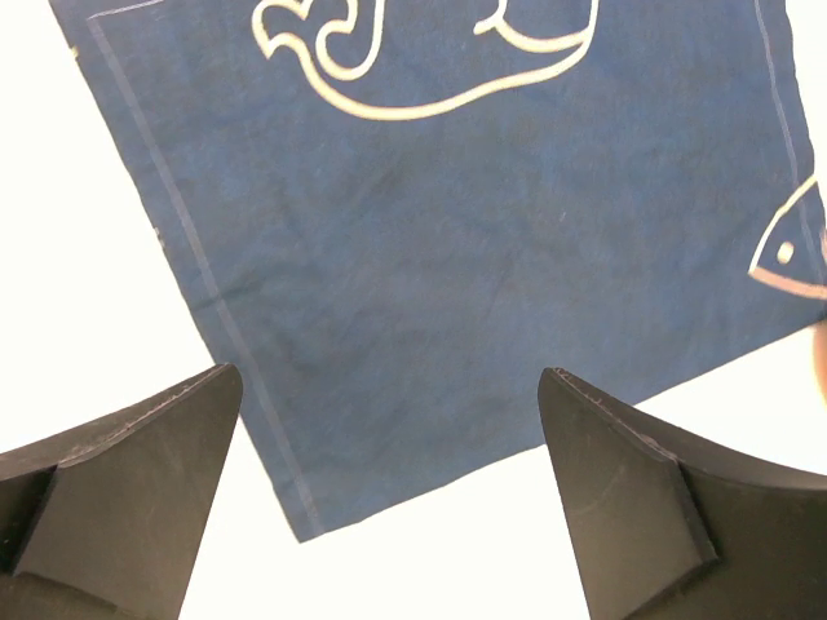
- Estimate how far the placemat at pixel (451,258) sits to the left or right of the gripper tips. Give it in metres.
= right: 0.033
- Determine if the end effector, advanced 0.3 metres along its pointing direction, would still be short of the placemat at pixel (451,258).
= no
